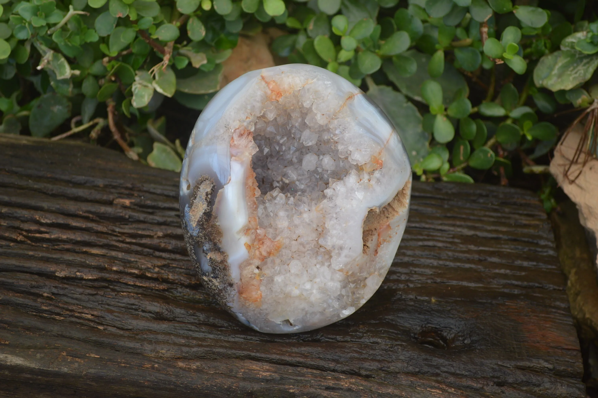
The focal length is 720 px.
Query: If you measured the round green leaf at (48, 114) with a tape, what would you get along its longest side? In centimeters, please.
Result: 2.8
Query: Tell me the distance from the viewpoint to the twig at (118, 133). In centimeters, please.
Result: 41.1
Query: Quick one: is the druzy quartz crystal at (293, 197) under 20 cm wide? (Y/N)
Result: Y.
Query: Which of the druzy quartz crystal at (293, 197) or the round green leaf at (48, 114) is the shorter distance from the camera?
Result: druzy quartz crystal
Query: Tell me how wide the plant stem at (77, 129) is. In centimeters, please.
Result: 0.3
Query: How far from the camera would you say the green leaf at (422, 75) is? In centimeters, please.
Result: 41.7
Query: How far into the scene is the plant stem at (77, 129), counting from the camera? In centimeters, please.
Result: 41.0
